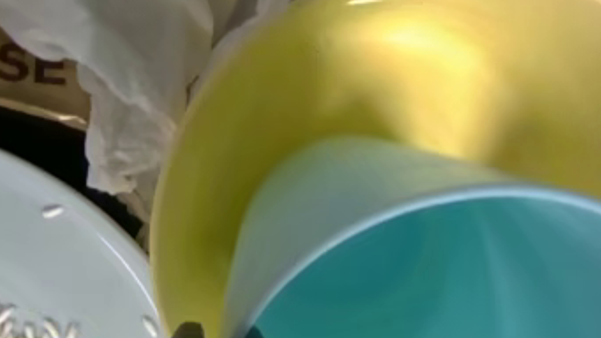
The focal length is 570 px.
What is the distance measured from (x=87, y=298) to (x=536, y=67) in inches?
5.37

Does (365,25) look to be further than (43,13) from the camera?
Yes

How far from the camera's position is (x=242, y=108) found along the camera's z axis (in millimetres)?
135

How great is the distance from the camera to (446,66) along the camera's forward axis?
15.6 centimetres

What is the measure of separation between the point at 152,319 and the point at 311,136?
7.3 centimetres

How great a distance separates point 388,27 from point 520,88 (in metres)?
0.04

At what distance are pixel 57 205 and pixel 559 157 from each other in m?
0.13

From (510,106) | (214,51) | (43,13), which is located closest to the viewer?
(43,13)

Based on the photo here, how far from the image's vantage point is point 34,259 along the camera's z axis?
0.16m

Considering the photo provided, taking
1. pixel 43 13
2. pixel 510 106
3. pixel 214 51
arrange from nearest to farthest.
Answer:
pixel 43 13
pixel 214 51
pixel 510 106

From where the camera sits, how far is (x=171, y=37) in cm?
12.2

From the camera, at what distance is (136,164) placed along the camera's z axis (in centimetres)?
13.2

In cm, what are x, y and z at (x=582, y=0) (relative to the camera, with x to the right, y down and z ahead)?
(5.5, -3.3, 12.1)

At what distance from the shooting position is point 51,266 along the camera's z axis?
15.9cm

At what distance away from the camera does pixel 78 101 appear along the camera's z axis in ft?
0.40

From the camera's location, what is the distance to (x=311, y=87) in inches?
5.90

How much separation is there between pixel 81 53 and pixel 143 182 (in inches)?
1.53

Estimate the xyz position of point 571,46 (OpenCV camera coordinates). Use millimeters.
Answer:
(59, -27, 136)

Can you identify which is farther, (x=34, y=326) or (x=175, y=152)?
(x=34, y=326)

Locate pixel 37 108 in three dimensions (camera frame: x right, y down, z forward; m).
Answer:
(-0.058, -0.013, 0.120)

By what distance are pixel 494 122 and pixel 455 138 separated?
11 millimetres

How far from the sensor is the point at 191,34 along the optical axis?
0.12m

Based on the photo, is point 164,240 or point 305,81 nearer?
point 164,240
